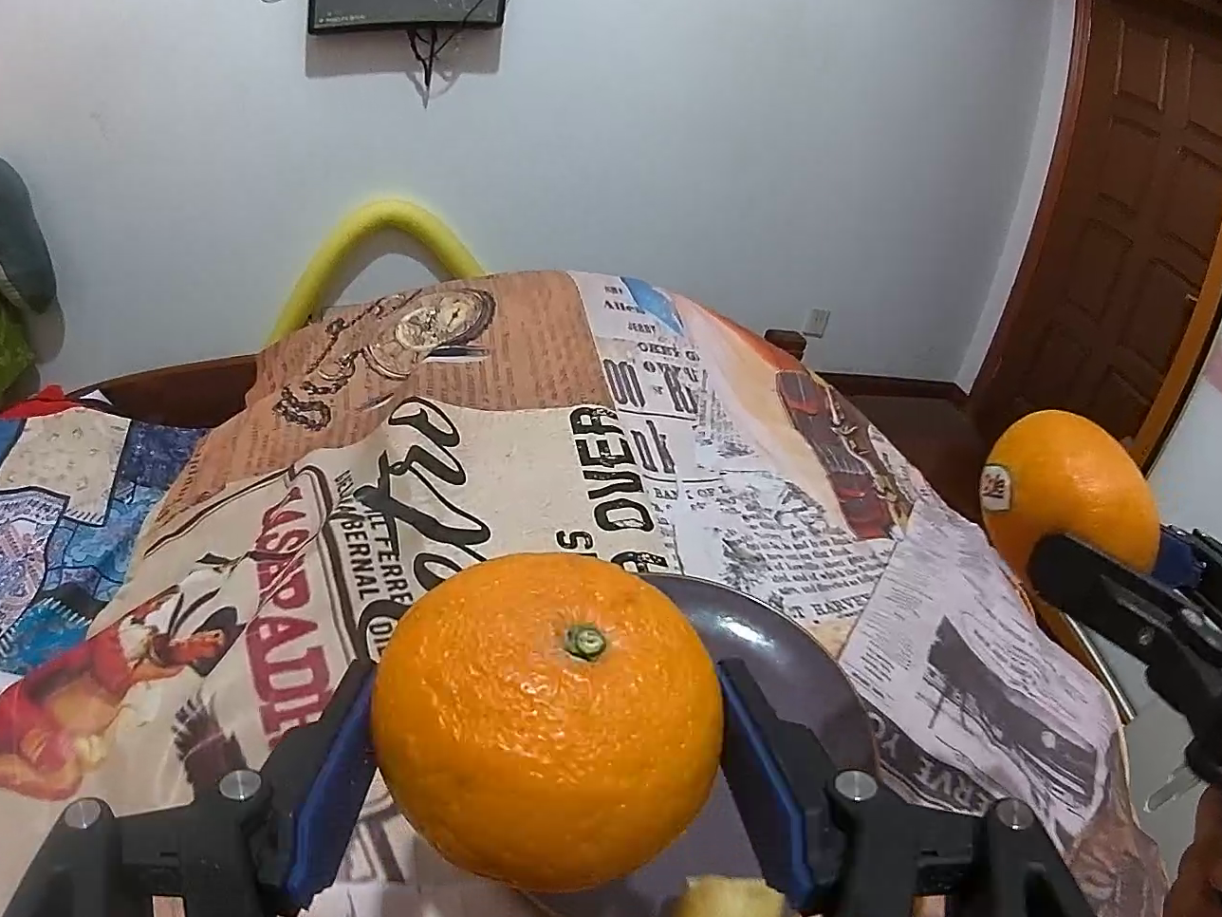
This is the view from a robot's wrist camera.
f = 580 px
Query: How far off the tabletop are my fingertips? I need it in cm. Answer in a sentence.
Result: The tool tip's height over the tabletop is 12.2 cm.
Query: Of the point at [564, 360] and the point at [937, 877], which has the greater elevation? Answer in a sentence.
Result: Of the point at [564, 360] and the point at [937, 877], the point at [937, 877] is higher.
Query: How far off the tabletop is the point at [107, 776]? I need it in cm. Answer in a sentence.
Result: The point at [107, 776] is 0.0 cm above the tabletop.
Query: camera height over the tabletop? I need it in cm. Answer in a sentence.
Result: The camera is 23.1 cm above the tabletop.
